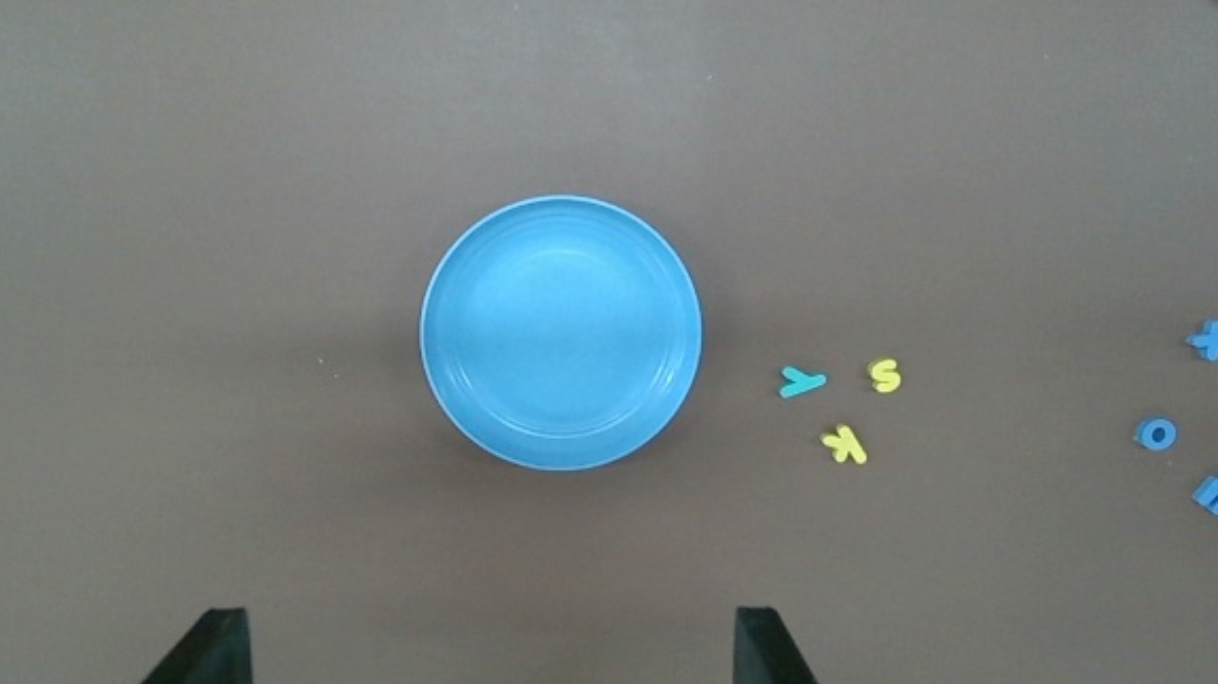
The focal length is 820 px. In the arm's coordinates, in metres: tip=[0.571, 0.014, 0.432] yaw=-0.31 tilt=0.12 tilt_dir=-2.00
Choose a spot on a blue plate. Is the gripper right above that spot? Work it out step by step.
Blue plate: pixel (562, 308)
Spot straight below the gripper: (540, 277)
Gap right in the picture ≈ 0.015 m
Gap up in the picture ≈ -0.023 m
Picture right, in the arm's axes = (cos(yaw), sin(yaw)) = (cos(-0.31), sin(-0.31)) = (0.952, -0.305)
Picture up, in the arm's axes = (-sin(yaw), cos(yaw)) = (0.305, 0.952)
Move = gap right × picture right + gap up × picture up = 0.015 × (0.952, -0.305) + (-0.023) × (0.305, 0.952) = (0.007, -0.026) m
Target = tip + move = (0.571, 0.014) + (0.007, -0.026) = (0.578, -0.012) m
Distance to move = √(0.007² + (-0.026)²) = 0.027 m
Lined up (within 0.02 m)? 0.027 ≥ 0.02, so no
